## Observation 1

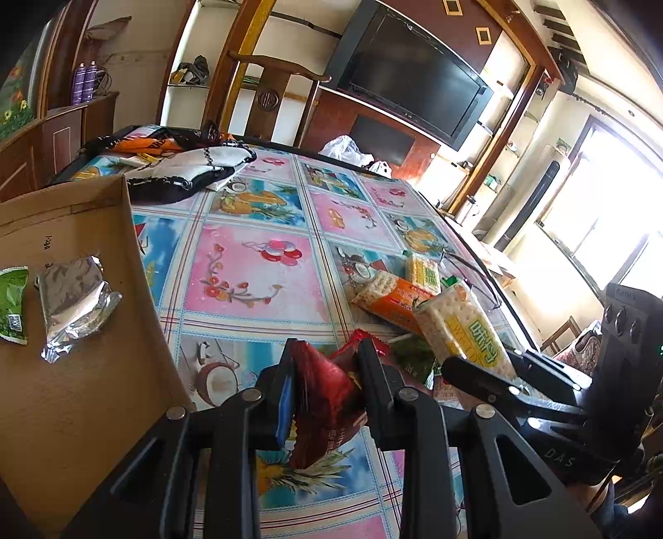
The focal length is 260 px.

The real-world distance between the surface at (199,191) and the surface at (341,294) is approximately 23 centimetres.
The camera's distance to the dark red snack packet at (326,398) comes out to 9 centimetres.
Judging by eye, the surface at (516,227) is 225 centimetres from the camera.
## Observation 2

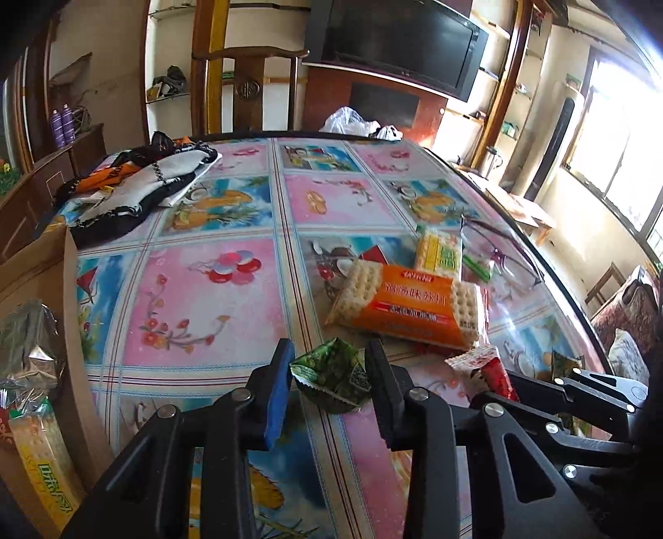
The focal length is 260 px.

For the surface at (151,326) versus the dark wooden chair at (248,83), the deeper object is the dark wooden chair at (248,83).
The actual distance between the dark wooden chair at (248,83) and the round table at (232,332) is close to 101 centimetres.
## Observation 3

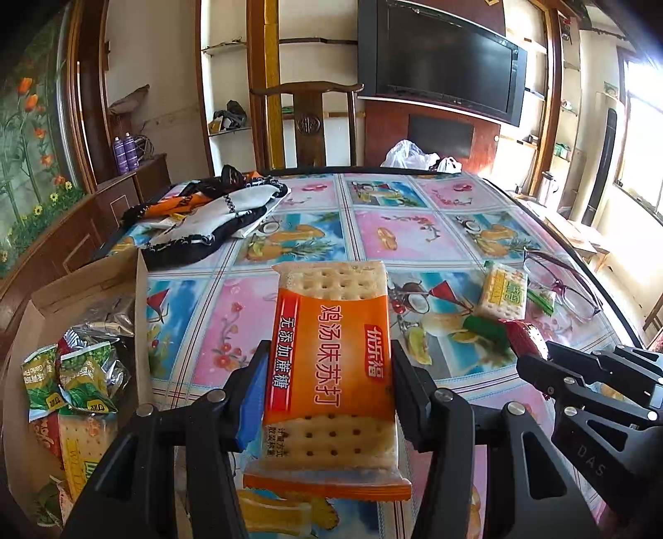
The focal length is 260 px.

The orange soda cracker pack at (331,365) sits 10 centimetres from the camera.
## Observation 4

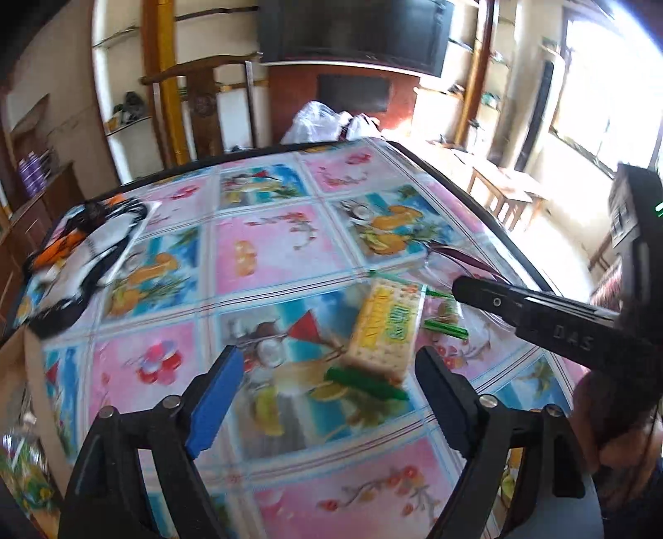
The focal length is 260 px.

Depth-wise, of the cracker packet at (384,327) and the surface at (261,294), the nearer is the cracker packet at (384,327).
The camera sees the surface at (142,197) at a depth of 35 centimetres.
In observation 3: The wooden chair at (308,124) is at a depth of 90 centimetres.
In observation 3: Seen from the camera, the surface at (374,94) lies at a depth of 111 centimetres.
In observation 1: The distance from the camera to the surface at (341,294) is 26 centimetres.
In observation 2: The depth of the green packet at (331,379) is 12 centimetres.
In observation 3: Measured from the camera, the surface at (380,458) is 8 centimetres away.
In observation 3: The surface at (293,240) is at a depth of 31 centimetres.
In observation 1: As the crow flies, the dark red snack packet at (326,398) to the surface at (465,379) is 9 centimetres.
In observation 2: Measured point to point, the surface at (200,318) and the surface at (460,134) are 231 centimetres apart.
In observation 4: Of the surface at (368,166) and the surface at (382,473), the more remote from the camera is the surface at (368,166).
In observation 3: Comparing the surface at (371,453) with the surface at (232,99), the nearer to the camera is the surface at (371,453).
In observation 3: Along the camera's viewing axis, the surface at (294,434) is 9 centimetres out.
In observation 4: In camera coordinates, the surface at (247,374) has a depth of 18 centimetres.
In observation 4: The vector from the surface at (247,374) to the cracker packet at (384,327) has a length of 11 centimetres.
